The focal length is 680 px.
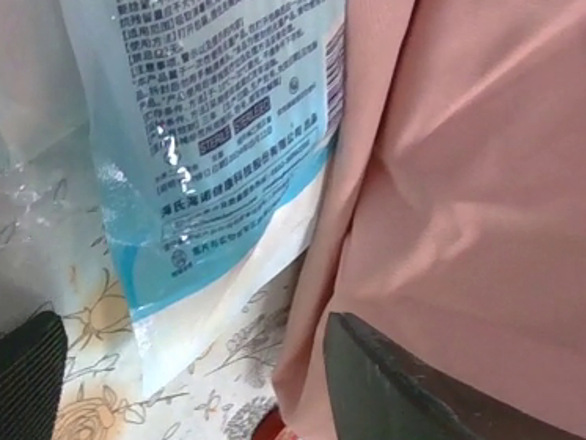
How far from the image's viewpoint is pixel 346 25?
16.9 cm

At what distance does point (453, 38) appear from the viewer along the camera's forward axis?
0.18 metres

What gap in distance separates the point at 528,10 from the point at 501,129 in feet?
0.10

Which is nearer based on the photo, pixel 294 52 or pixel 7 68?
pixel 7 68

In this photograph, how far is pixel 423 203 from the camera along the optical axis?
0.609ft

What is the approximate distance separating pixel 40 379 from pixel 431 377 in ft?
0.23

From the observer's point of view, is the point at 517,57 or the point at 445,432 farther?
the point at 517,57

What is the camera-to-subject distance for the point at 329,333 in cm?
15.4

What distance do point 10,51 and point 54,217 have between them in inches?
1.62

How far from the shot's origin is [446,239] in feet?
0.61

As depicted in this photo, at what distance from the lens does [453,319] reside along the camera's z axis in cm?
18.7

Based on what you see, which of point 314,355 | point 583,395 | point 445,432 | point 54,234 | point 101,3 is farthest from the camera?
point 314,355

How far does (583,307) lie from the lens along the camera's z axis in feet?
0.58

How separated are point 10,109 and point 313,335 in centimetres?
13.3

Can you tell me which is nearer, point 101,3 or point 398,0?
point 101,3

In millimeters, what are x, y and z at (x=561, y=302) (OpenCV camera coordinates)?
(66, 21, 178)

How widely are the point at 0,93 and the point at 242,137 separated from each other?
2.04 inches

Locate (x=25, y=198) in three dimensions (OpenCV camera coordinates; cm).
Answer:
(-5.1, -0.4, 12.4)

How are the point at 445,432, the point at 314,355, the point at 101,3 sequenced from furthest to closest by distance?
the point at 314,355 → the point at 101,3 → the point at 445,432

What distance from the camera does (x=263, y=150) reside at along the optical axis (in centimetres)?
14.8

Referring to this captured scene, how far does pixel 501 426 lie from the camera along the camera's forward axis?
3.43 inches

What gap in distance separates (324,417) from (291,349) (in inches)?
0.92

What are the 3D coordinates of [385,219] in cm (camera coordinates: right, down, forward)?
(2.4, 0.0, 19.1)
